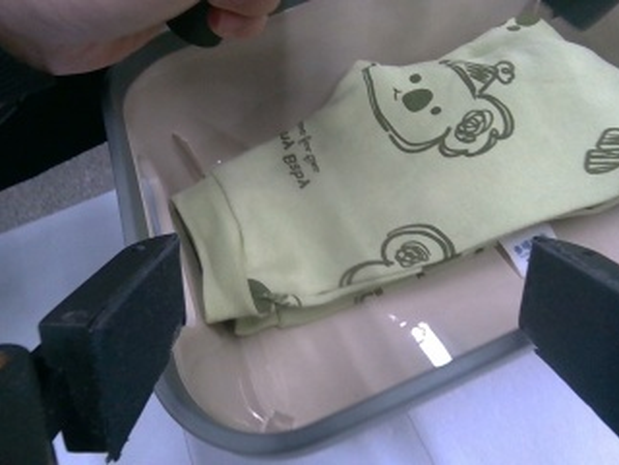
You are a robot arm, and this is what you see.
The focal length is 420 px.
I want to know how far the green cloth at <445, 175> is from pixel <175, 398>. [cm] 15.0
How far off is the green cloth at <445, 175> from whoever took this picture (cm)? 19.7
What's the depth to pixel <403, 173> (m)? 0.203
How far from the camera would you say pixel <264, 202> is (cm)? 19.1
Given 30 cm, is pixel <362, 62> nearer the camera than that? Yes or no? Yes
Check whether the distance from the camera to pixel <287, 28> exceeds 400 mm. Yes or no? No
